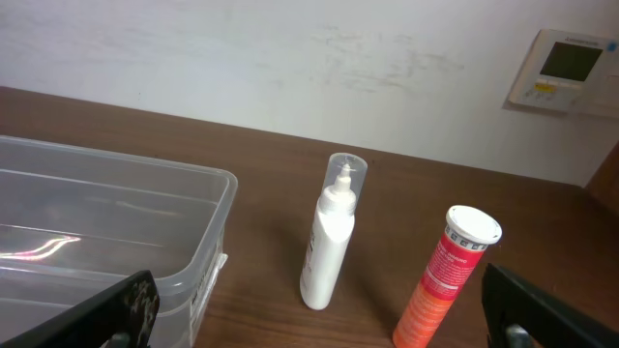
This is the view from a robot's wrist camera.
Looking at the white squeeze bottle at (331, 235) and the wall thermostat at (570, 60), the one further back is the wall thermostat.
The distance of the spot at pixel (386, 244) from the spot at pixel (103, 20) is about 23.5 in.
Of the spot at pixel (257, 134) and the orange tube at (447, 278), the shallower in depth is the orange tube at (447, 278).
In this photo, of the spot at pixel (319, 294) and the spot at pixel (103, 20), the one closer to the camera is the spot at pixel (319, 294).
Between the spot at pixel (394, 329) and the spot at pixel (434, 267), the more distant from the lens is the spot at pixel (394, 329).
The wall thermostat at (570, 60) and the orange tube at (447, 278) sit about 20.2 in from each other.
The spot at pixel (386, 244) has a depth from the camera of 15.1 in.
